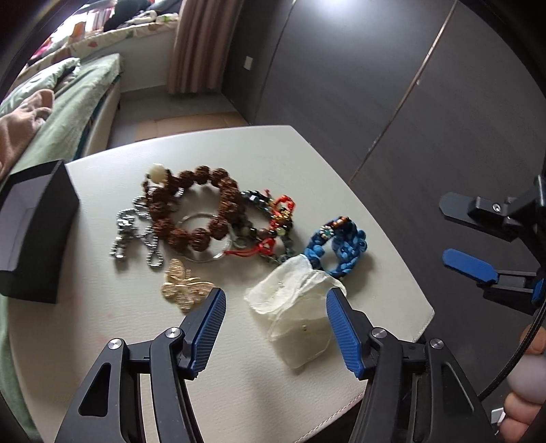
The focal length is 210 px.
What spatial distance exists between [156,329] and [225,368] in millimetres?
56

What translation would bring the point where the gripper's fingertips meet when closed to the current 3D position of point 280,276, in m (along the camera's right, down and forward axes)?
(0.005, -0.004, 0.031)

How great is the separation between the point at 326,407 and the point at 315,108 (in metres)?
0.852

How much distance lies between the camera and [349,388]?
0.411 feet

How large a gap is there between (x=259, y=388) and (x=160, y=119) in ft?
4.544

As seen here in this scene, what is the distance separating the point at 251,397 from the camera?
0.111 m

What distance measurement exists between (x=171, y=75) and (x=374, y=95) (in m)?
1.322

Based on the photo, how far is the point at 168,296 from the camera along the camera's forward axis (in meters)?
0.137

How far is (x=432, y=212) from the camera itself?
43.8 cm

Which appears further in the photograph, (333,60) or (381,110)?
(333,60)

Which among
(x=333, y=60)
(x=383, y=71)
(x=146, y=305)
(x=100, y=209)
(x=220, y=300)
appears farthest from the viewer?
(x=333, y=60)

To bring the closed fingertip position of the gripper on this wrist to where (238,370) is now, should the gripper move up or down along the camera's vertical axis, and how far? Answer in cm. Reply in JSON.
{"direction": "down", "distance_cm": 5.7}

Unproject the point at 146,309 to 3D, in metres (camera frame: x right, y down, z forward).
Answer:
(-0.094, 0.053, 0.127)

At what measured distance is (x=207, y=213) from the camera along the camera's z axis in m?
0.189

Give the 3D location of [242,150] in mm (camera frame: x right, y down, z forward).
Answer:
(-42, -112, 255)

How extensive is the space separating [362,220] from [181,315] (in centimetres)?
21.4

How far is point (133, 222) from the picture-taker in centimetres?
15.6

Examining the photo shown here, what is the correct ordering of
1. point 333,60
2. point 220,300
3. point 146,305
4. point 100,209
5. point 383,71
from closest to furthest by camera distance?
point 220,300
point 146,305
point 100,209
point 383,71
point 333,60

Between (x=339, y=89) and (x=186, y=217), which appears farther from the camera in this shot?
(x=339, y=89)

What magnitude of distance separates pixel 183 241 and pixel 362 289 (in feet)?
0.540

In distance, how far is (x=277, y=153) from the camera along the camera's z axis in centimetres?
26.9

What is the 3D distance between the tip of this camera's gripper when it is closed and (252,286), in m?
0.036

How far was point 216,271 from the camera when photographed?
16.1 centimetres

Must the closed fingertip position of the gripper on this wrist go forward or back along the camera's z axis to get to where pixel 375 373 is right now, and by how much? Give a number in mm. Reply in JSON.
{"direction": "back", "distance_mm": 78}

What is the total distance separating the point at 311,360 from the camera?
0.136 meters

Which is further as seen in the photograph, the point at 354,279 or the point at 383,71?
the point at 383,71

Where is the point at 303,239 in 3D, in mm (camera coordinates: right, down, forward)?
(28, 2, 201)
